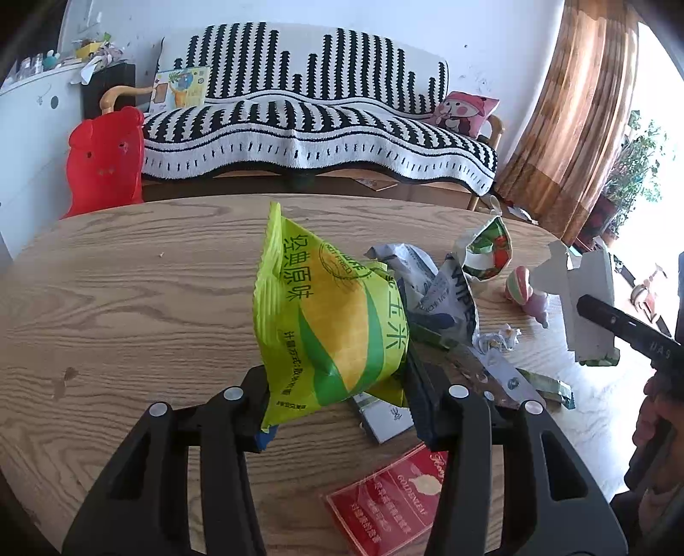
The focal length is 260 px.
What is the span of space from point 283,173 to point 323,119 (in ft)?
0.722

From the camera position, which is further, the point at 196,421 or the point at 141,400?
the point at 141,400

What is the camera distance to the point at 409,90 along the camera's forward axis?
1.120 m

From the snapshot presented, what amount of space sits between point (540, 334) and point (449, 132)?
0.968 meters

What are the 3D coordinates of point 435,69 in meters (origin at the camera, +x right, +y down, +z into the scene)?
(0.525, -1.182, 1.082)

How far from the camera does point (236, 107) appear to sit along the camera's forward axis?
697mm

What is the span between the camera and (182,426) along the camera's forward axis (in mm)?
60

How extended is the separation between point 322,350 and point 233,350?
137 mm

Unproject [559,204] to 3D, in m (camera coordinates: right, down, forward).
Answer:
(1.658, -0.563, 1.447)

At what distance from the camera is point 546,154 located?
1447 mm

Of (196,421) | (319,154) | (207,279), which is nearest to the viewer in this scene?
(196,421)

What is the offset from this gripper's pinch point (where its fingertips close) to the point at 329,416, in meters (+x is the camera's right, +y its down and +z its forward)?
(-0.009, 0.059, 0.030)

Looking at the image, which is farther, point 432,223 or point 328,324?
point 432,223

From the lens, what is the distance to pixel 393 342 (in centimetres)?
8.5

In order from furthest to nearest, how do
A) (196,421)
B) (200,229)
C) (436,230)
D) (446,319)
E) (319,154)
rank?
(319,154), (436,230), (200,229), (446,319), (196,421)

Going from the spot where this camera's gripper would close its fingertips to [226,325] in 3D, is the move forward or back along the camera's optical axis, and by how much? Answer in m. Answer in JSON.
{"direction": "forward", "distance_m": 0.067}

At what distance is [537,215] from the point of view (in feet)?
5.621

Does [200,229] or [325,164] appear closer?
[200,229]

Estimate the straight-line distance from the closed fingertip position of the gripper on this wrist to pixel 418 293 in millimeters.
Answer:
68

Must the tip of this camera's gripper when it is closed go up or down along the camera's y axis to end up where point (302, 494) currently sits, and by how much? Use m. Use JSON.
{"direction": "down", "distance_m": 0.096}

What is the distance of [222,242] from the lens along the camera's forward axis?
0.268 meters

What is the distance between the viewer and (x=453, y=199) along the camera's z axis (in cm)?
117.9

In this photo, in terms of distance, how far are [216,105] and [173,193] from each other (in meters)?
0.355

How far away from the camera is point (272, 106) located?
0.747m

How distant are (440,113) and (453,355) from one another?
1259mm

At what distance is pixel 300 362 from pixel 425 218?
1.169 ft

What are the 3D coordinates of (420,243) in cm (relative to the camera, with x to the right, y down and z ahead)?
(10.2, -4.5, 33.2)
